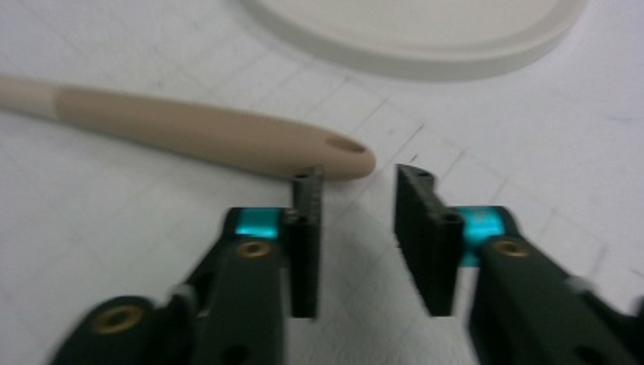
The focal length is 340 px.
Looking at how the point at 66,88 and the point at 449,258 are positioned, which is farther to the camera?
the point at 66,88

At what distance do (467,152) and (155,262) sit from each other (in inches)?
4.77

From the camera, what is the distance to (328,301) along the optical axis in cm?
10.5

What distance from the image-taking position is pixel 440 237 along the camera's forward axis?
69 millimetres

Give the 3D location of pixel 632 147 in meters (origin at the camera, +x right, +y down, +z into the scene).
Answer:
(0.129, -0.015, 0.140)

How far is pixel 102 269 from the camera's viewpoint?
0.107m

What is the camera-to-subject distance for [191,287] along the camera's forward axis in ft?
0.216

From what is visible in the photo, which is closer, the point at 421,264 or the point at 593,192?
the point at 421,264

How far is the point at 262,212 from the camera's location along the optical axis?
81 millimetres

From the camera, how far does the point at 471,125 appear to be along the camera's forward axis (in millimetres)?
142

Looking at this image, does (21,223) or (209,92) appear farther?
(209,92)

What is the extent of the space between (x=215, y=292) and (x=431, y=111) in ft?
0.391

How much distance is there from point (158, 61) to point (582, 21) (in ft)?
0.716

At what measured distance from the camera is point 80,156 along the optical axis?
0.416 feet

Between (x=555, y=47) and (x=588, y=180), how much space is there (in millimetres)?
78

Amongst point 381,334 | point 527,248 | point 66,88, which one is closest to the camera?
point 527,248

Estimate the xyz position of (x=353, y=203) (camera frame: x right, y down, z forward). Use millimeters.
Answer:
(11, 8, 122)

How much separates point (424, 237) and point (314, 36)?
0.368ft

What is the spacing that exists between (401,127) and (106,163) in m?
0.115

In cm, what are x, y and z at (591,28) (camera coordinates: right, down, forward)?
(14.2, -8.1, 17.7)

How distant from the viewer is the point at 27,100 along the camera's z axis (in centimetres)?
13.0

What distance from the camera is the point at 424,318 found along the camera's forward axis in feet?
0.339

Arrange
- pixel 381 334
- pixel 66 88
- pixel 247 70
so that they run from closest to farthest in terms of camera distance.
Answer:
pixel 381 334, pixel 66 88, pixel 247 70
